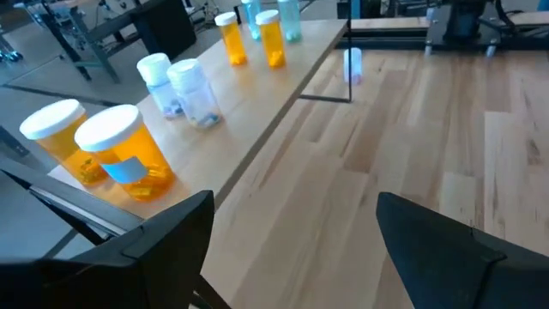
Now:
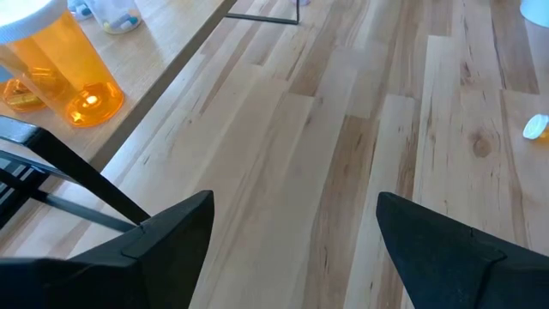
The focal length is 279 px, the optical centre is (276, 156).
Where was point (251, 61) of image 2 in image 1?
[307, 138]
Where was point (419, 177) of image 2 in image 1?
hidden
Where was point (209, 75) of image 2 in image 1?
[268, 150]
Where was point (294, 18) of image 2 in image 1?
[347, 97]
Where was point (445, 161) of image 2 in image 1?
hidden
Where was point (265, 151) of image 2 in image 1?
[321, 228]
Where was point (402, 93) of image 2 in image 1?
[461, 171]
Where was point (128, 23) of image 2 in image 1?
[210, 120]
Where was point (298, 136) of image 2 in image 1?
[353, 214]
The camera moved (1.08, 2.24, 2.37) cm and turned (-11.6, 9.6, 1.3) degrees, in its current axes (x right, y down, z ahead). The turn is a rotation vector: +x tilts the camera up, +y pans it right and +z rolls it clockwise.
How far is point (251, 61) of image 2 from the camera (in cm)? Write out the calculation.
In image 1: (307, 138)
Lens distortion: small
Corrected for the turn = (307, 138) rotated by (11.6, -9.6, -1.3) degrees = (259, 80)
Shift in y = 80 − 61 = 19 px
Pixels from centre = 80 − 156 = -76 px
Depth = (focal length × move down − pixels from centre × move ahead) / shift = (279 × 2.24 − (-76) × 2.37) / 19 = (624.96 − (-180.12)) / 19 = 805.08 / 19 = 42.4 cm
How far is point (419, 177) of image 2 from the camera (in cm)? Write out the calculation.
In image 1: hidden, so can't triangulate
Depth by eye ≈ 29.6 cm
